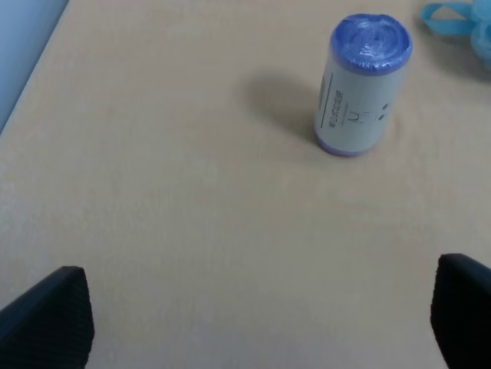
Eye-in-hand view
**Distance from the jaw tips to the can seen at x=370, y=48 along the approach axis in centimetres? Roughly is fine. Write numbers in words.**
Twenty-seven centimetres

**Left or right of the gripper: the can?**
Right

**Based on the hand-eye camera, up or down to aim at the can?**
Up

